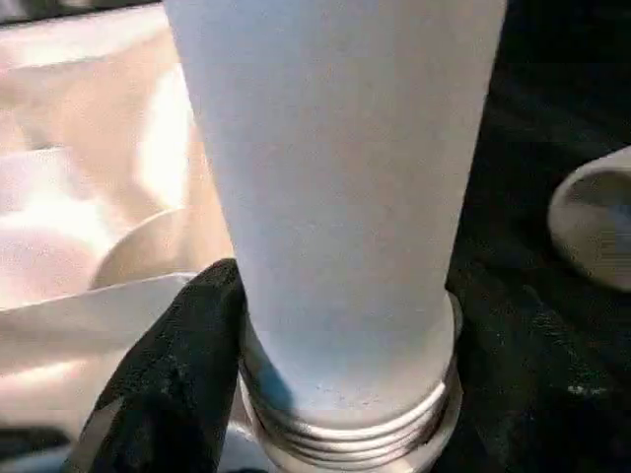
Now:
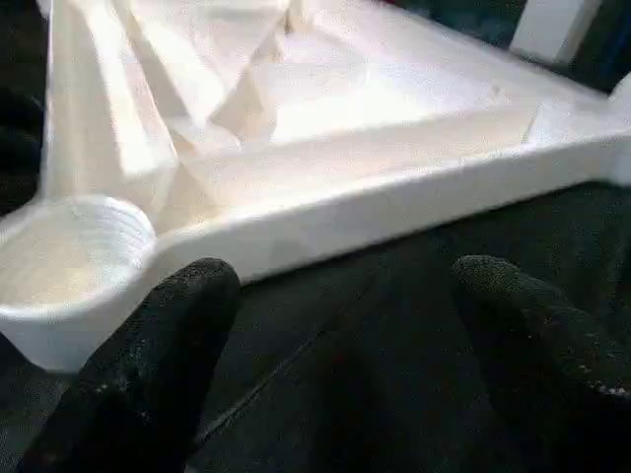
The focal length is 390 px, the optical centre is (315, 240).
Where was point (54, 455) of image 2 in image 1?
on the gripper
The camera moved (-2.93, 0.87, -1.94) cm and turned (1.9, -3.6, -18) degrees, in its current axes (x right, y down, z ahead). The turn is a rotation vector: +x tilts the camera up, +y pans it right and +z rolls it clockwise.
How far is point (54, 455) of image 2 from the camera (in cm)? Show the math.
Match in image 1: it moves with the camera, so can't triangulate
Estimated depth ≈ 5.1 cm
